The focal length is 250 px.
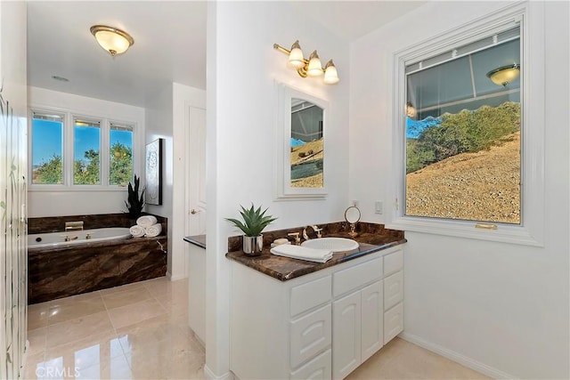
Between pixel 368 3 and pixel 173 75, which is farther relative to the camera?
pixel 173 75

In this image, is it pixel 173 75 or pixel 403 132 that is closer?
pixel 403 132

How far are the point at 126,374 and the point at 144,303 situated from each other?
1.15 meters

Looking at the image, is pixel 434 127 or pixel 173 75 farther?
pixel 173 75

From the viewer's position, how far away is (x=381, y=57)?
2291 mm

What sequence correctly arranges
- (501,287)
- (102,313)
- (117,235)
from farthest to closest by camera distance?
(117,235) → (102,313) → (501,287)

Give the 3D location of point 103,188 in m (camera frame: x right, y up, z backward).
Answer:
(-3.04, 0.03, -4.23)

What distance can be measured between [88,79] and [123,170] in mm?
1576

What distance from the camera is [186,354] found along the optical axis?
6.33 feet

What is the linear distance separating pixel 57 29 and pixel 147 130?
2.13 meters

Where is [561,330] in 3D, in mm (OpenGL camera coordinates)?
(1620, -824, -1479)

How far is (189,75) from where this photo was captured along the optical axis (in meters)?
3.22

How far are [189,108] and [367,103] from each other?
2.48 metres

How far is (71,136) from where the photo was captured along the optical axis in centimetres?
396

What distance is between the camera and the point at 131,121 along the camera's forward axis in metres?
4.39

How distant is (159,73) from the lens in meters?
3.16

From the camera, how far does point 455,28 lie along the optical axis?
188cm

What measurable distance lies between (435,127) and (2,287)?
9.30 feet

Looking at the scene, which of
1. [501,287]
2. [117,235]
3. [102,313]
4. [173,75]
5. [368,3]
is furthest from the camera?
[117,235]

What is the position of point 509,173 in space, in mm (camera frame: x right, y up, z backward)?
(1519, 108, -1705)

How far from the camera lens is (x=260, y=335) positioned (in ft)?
4.63

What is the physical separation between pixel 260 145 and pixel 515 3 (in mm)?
1895

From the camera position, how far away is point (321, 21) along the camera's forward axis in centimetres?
221
